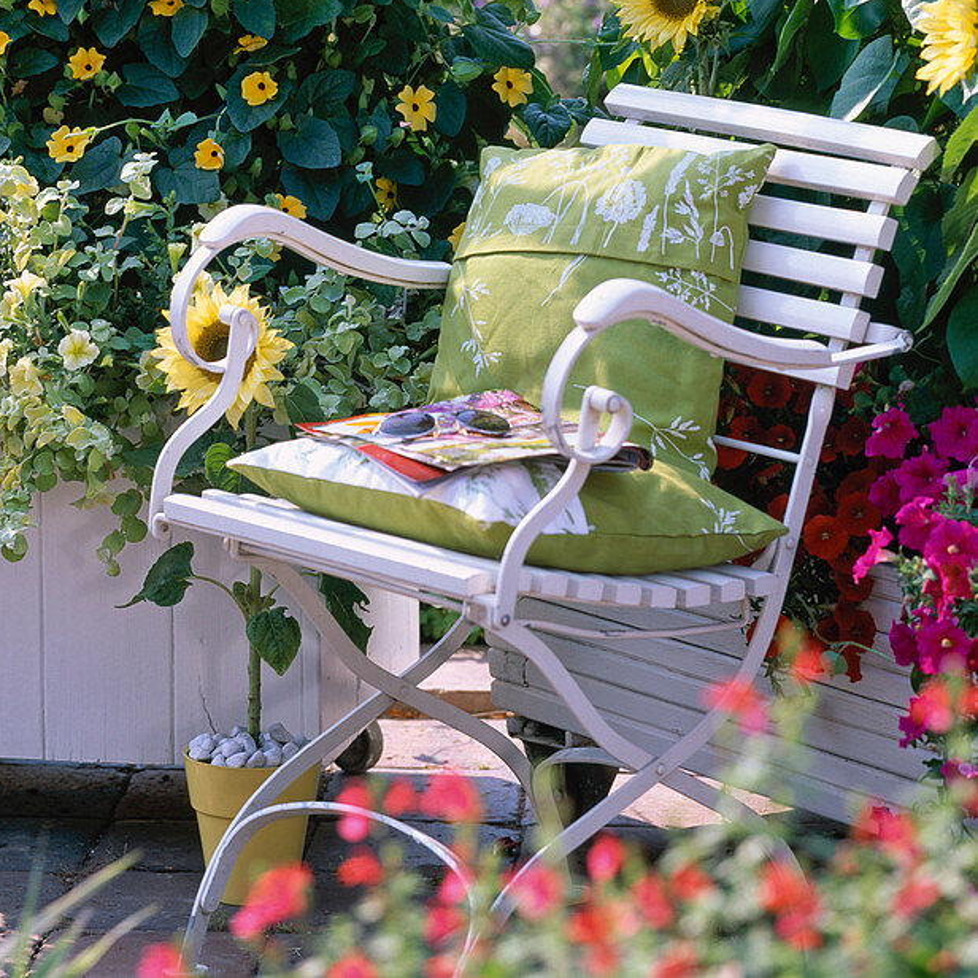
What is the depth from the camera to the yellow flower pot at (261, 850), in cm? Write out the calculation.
Edges: (241, 768), (241, 905)
True size parallel to the image plane: about 14.6 cm
Size in pixels = 905 - 768 = 137 px
Focal length: about 3960 px
Distance = focal length * true size / size in pixels = 3960 * 14.6 / 137 = 422.0 cm
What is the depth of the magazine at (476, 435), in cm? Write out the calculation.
Edges: (300, 427), (650, 464)
True size parallel to the image plane: about 33.7 cm
Size in pixels = sqrt((650 - 300)^2 + (464 - 427)^2) = 352 px
Distance = focal length * true size / size in pixels = 3960 * 33.7 / 352 = 379.1 cm
